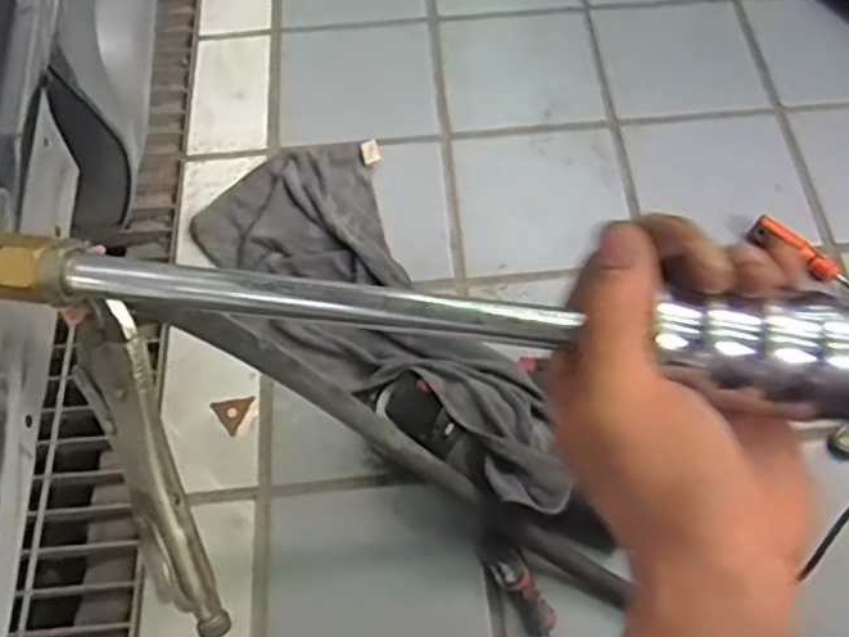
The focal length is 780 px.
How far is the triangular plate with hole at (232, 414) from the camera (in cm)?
80.4
